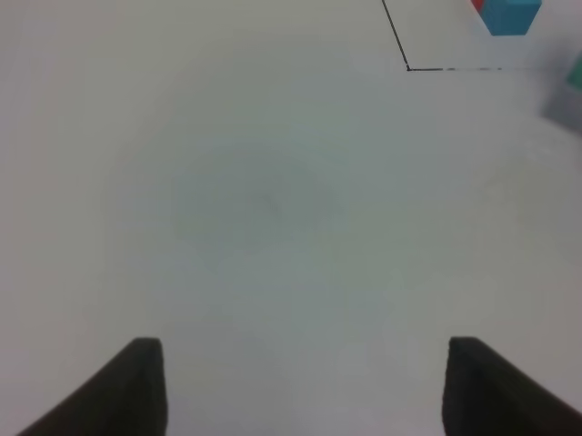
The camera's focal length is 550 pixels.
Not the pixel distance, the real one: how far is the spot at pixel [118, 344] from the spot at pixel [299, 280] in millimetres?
128 mm
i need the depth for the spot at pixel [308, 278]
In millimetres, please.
397 mm
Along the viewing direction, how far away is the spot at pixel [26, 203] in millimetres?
410 mm
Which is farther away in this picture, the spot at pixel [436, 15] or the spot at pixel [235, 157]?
the spot at pixel [436, 15]
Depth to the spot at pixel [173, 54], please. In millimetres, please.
520 mm
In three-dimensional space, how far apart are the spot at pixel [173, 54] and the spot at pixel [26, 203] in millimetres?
199 mm
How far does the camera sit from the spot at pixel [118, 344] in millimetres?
355 mm
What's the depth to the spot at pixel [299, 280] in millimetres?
395 mm
